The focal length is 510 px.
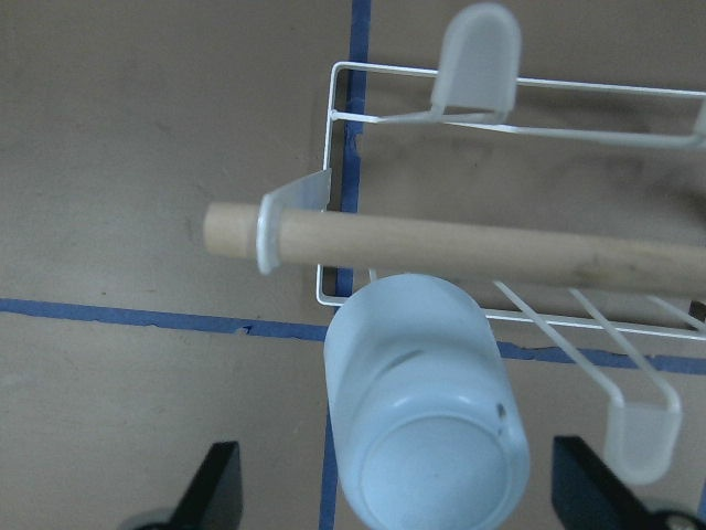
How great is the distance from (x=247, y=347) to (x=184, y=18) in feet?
0.63

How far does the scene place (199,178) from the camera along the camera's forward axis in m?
0.30

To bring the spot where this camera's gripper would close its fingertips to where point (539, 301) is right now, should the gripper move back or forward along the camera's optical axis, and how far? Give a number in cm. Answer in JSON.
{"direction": "forward", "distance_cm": 13.9}

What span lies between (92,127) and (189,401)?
17.5cm

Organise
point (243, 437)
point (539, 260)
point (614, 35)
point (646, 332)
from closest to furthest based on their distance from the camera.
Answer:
point (539, 260), point (614, 35), point (646, 332), point (243, 437)

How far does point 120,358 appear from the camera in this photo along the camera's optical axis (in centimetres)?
32.3

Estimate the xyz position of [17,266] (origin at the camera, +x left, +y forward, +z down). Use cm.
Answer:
(20.8, 31.4, 0.1)

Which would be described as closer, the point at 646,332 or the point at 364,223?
the point at 364,223

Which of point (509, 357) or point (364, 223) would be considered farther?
point (509, 357)

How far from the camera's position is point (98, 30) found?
0.28 meters

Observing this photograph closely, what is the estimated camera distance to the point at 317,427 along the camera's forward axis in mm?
325

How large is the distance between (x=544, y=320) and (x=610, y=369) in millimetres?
51

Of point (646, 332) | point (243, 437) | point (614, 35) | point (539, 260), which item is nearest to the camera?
point (539, 260)

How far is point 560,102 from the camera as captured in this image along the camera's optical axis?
277 mm

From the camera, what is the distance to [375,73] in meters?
0.28

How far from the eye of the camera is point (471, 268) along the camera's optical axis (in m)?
0.12

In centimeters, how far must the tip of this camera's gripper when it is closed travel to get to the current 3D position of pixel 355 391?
2.1

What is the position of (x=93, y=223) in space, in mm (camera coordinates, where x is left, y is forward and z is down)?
(156, 306, -25)

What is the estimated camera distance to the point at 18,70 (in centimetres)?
29.0

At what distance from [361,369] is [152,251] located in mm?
189

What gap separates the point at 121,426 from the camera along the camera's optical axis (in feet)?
1.09

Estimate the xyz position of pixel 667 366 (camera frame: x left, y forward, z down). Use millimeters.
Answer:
(-186, 304, 60)

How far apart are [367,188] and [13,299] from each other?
0.23 metres

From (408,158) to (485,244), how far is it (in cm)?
17.5

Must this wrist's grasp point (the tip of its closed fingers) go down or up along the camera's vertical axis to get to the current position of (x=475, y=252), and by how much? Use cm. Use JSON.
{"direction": "up", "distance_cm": 6.1}

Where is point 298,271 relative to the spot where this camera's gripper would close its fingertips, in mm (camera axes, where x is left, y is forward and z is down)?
(46, 145, -54)

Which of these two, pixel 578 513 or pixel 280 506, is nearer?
pixel 578 513
